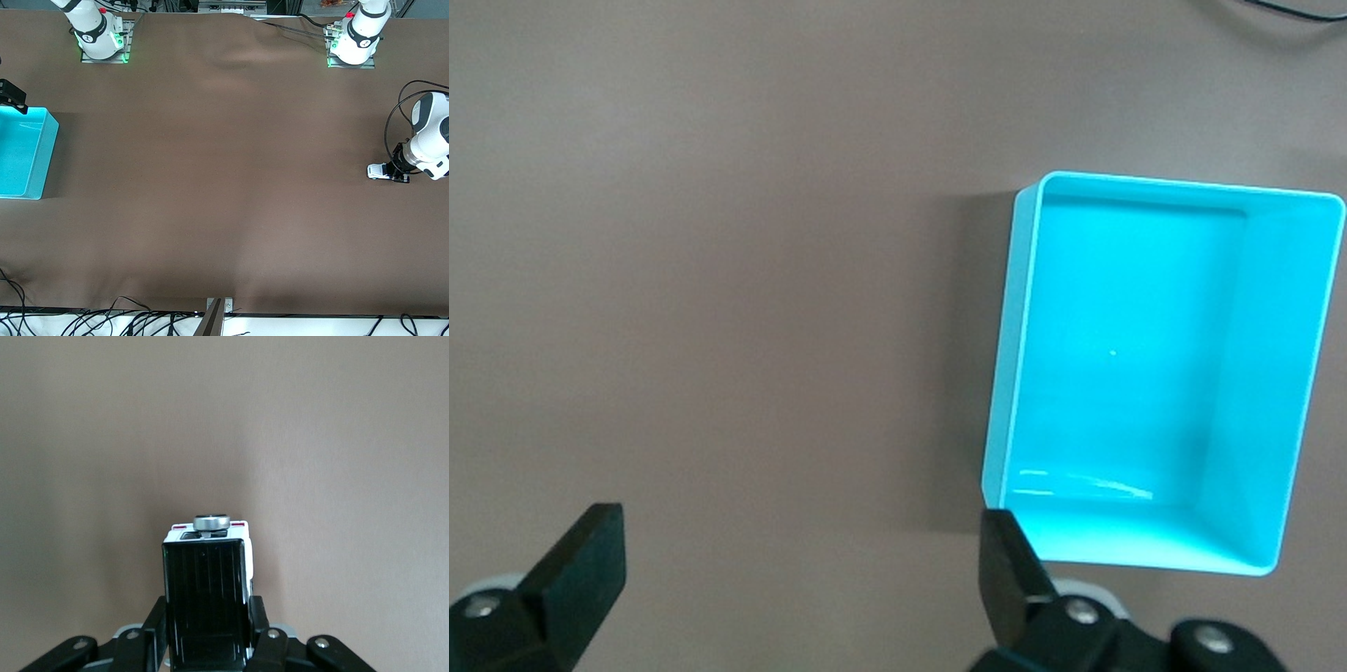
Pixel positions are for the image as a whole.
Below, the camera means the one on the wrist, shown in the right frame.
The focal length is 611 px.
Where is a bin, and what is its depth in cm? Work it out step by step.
Pixel: (1007, 373)
Endpoints: (997, 355), (1311, 391)
Apparent size = sqrt((1311 - 997)**2 + (391 - 355)**2) = 316 px
Real size ~ 25.7 cm
Depth = focal length * real size / apparent size = 611 * 25.7 / 316 = 49.7 cm
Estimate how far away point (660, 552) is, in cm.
61.5
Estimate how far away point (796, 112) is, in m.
0.55
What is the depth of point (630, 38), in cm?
54.4
